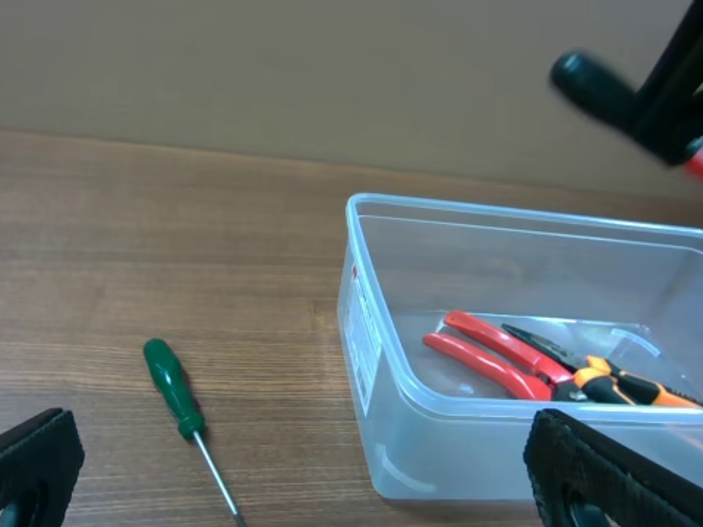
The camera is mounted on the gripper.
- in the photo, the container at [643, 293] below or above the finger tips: above
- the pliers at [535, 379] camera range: 0.321 metres
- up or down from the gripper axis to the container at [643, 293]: down
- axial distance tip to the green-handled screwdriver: 0.159 metres
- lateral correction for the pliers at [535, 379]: right
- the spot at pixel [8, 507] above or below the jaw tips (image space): below
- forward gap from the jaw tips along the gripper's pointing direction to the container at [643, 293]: 0.279 metres
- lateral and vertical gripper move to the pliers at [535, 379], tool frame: 0.154 metres right and 0.139 metres down
